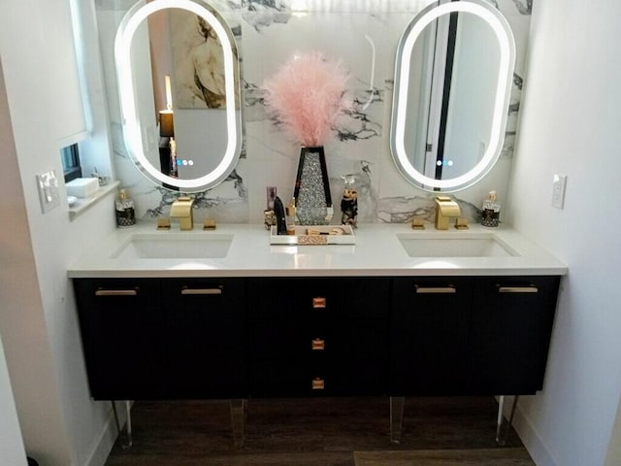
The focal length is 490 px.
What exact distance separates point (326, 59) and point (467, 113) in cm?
68

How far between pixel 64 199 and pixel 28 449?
2.95 ft

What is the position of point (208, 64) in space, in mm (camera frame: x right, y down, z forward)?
(-435, -716, 2098)

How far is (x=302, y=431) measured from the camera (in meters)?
2.22

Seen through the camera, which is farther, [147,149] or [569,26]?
[147,149]

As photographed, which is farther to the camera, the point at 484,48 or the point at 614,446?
the point at 484,48

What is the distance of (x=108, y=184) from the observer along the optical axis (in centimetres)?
218

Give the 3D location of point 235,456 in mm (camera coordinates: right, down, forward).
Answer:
(-319, 948, 2090)

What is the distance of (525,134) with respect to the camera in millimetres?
2137

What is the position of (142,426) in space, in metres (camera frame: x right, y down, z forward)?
(-0.77, 0.88, 2.25)

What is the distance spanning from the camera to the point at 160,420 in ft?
7.52

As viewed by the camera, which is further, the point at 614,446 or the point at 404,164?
the point at 404,164

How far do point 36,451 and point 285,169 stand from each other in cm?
146

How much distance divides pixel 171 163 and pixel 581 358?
1.82 meters

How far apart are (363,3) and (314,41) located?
250 millimetres

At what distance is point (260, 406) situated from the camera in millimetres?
2375

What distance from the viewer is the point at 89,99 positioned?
2080mm

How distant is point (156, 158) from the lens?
2.23 metres

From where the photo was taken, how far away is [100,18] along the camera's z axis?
6.71 feet

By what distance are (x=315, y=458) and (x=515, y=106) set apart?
5.75 ft

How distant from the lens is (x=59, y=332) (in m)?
1.69
